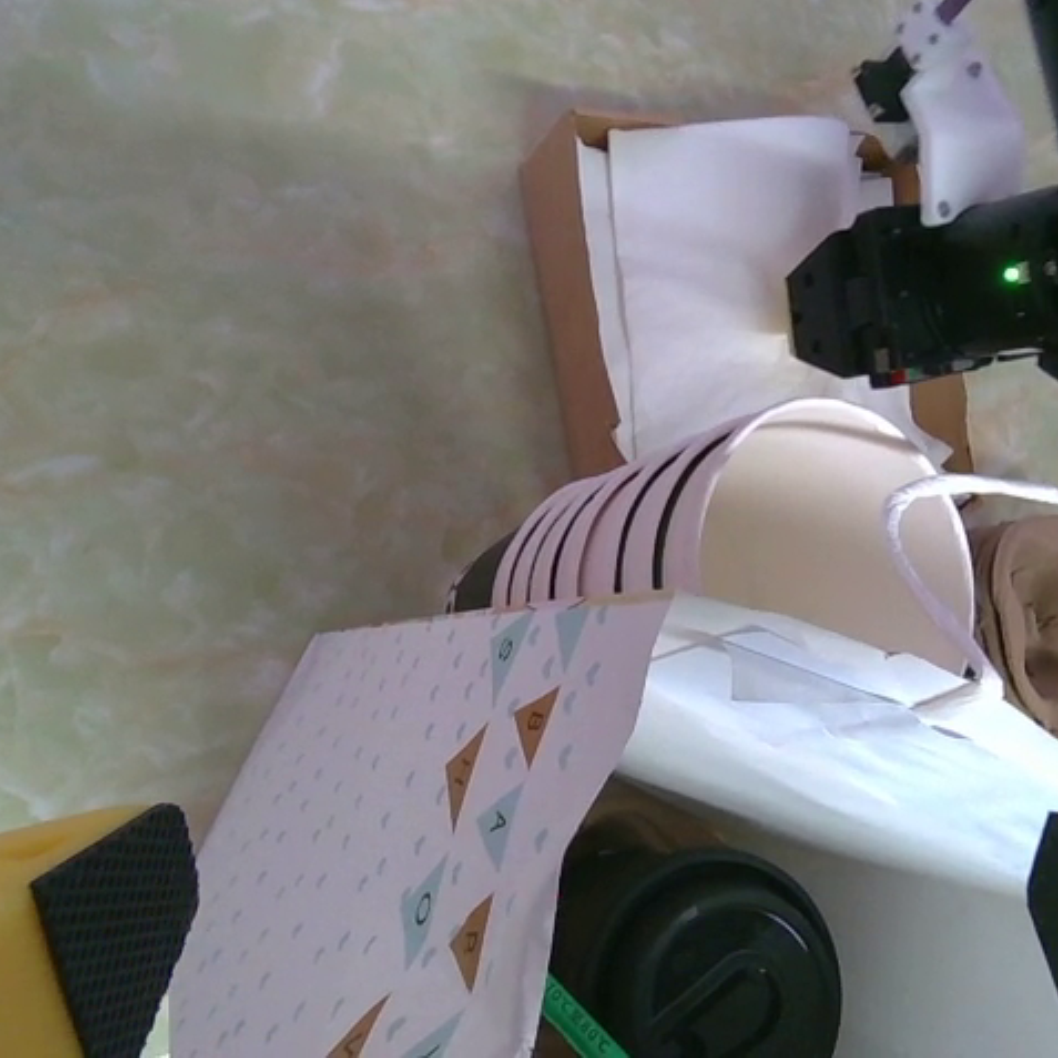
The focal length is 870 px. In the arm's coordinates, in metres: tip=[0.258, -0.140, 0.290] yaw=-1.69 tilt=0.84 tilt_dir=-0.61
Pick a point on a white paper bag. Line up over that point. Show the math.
White paper bag: at (424, 837)
Going straight down, the gripper lands at: (493, 774)
Error right in the picture ≈ -0.002 m
Error up in the picture ≈ -0.012 m
Picture right, in the arm's axes = (cos(yaw), sin(yaw)) = (cos(-1.69), sin(-1.69)) = (-0.119, -0.993)
Picture up, in the arm's axes = (-sin(yaw), cos(yaw)) = (0.993, -0.119)
Move = error right × picture right + error up × picture up = -0.002 × (-0.119, -0.993) + (-0.012) × (0.993, -0.119) = (-0.012, 0.003) m
Target = tip + move = (0.258, -0.140) + (-0.012, 0.003) = (0.246, -0.137) m
Distance to move = √((-0.012)² + 0.003²) = 0.012 m
Lined up already (within 0.02 m)? 0.012 < 0.02, so yes
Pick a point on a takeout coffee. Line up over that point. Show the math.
Takeout coffee: at (715, 961)
Going straight down, the gripper lands at: (493, 774)
Error right in the picture ≈ 0.111 m
Error up in the picture ≈ -0.063 m
Picture right, in the arm's axes = (cos(yaw), sin(yaw)) = (cos(-1.69), sin(-1.69)) = (-0.119, -0.993)
Picture up, in the arm's axes = (-sin(yaw), cos(yaw)) = (0.993, -0.119)
Move = error right × picture right + error up × picture up = 0.111 × (-0.119, -0.993) + (-0.063) × (0.993, -0.119) = (-0.076, -0.103) m
Target = tip + move = (0.258, -0.140) + (-0.076, -0.103) = (0.182, -0.243) m
Distance to move = √((-0.076)² + (-0.103)²) = 0.128 m
Lined up already (within 0.02 m)? 0.128 ≥ 0.02, so no
